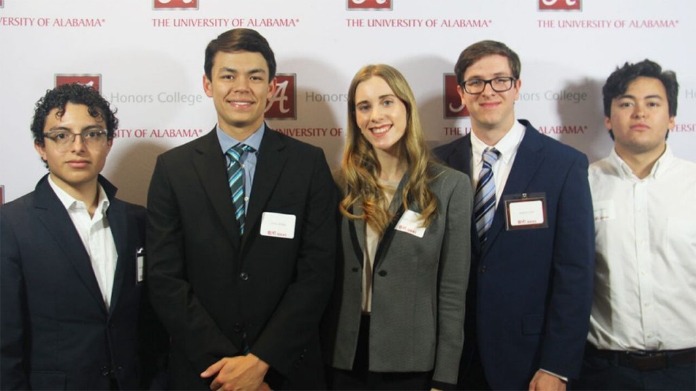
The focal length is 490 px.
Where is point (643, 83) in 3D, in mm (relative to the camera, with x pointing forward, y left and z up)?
(2631, -1600, 610)

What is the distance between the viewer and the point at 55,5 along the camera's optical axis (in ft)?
9.25

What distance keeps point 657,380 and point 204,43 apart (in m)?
3.01

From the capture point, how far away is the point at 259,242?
81.0 inches

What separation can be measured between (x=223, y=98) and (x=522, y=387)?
193 centimetres

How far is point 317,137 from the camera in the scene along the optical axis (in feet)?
9.64

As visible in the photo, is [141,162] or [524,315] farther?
[141,162]

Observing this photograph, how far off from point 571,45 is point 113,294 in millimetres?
2884

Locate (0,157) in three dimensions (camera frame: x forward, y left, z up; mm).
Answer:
(2814, 2015, 223)

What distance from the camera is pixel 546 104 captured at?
9.83ft

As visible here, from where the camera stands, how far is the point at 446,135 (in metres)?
2.98

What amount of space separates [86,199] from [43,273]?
37 cm

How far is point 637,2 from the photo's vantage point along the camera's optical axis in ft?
9.86

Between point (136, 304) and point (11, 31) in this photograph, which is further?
point (11, 31)

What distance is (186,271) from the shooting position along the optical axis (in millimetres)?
2113

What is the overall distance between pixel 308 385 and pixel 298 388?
0.05 m

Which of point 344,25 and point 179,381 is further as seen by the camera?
point 344,25

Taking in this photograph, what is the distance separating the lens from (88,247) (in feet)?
7.11

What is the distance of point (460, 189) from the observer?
7.01 feet

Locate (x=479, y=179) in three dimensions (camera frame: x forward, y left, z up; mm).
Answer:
(2414, -654, 79)

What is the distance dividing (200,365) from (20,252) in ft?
2.98
